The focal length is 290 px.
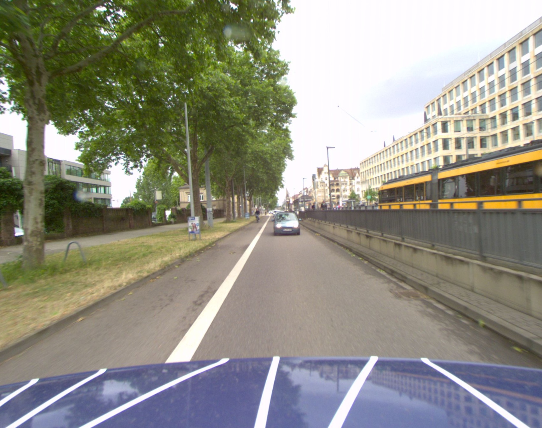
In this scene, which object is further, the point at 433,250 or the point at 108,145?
the point at 108,145

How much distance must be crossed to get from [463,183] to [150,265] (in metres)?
20.6

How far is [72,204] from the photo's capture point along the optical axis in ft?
71.2

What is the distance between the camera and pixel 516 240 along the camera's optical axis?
3745 millimetres

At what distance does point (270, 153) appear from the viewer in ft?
116

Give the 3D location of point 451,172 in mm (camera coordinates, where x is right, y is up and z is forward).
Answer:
(11207, 2587, 17660)

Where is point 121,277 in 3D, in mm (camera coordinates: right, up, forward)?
(-3765, -1608, 7409)

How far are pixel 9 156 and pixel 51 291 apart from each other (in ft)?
230

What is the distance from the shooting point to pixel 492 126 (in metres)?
60.6

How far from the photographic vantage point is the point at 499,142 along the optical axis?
58655 mm

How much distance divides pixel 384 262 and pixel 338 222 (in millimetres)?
6970

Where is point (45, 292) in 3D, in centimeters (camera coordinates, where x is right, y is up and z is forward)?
(-475, -165, 621)

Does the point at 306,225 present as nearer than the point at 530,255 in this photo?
No

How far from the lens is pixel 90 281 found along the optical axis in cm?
706

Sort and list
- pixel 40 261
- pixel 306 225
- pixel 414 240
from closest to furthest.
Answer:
pixel 414 240 < pixel 40 261 < pixel 306 225

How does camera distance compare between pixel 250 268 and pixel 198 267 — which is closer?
pixel 250 268

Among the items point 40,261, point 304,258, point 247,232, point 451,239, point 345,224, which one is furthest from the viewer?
point 247,232

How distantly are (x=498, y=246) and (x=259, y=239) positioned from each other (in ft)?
43.6

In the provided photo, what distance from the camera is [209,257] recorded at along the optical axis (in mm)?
10760

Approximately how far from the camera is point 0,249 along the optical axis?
15676mm

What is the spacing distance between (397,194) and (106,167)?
2708 centimetres

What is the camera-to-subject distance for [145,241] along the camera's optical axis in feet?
53.5

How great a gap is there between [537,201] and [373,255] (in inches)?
340
